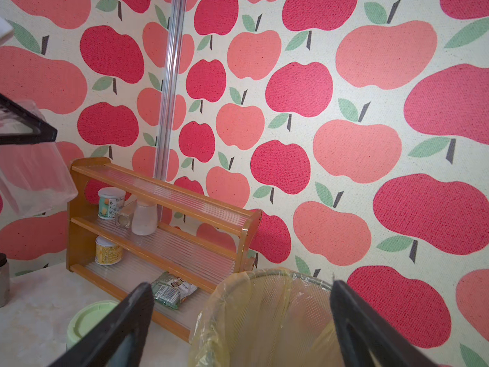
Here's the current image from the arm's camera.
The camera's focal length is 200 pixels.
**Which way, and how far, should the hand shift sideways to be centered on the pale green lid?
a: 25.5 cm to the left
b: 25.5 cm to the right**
a: 25.5 cm to the left

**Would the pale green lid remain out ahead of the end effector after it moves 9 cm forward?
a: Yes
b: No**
a: Yes

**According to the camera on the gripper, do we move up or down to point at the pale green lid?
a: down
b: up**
a: down

